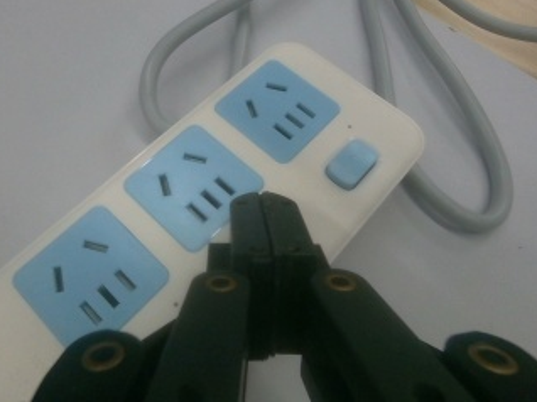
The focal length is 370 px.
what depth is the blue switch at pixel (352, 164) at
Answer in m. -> 0.12 m
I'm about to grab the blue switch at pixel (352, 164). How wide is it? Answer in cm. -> 1 cm
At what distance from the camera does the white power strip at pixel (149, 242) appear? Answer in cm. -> 11 cm
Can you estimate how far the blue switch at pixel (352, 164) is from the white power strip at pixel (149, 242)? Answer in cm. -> 7 cm
